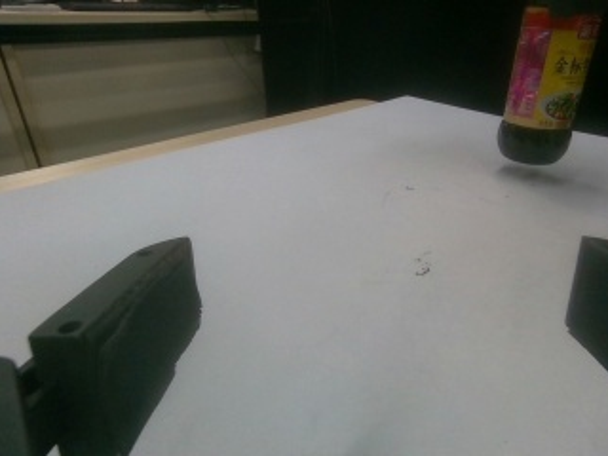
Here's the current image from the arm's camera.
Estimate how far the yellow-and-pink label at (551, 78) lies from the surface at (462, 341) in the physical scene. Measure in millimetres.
252 mm
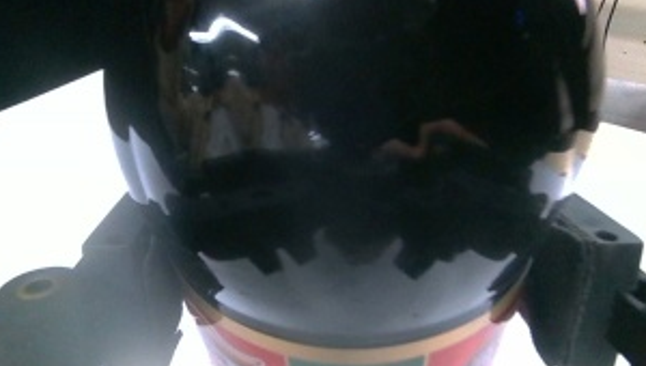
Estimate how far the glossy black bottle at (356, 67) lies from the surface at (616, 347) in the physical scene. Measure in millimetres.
62 mm
